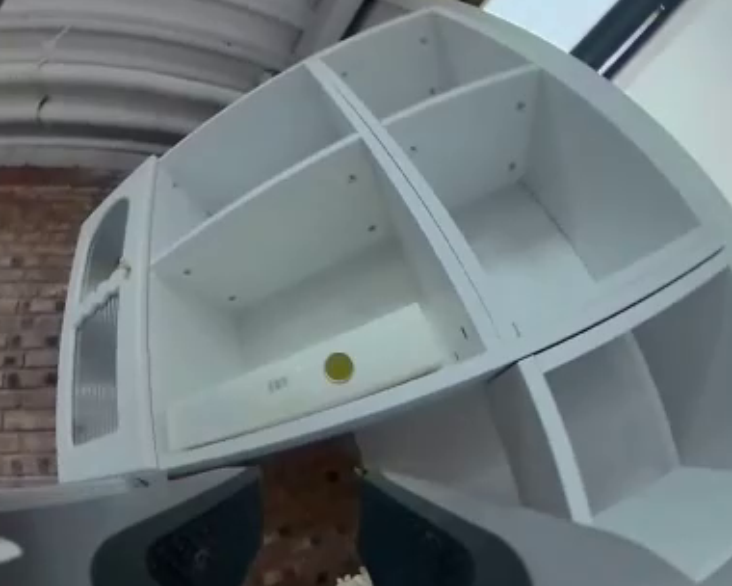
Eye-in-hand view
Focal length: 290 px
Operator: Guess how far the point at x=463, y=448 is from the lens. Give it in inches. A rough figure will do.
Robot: Close to 26 in.
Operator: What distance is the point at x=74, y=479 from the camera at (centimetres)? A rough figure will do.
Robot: About 26 cm.
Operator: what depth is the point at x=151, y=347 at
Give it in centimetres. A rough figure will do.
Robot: It's about 33 cm away.
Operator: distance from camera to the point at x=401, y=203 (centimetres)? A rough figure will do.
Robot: It's 33 cm away.
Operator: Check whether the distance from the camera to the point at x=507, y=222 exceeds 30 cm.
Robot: Yes
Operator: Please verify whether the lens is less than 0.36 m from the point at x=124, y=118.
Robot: No
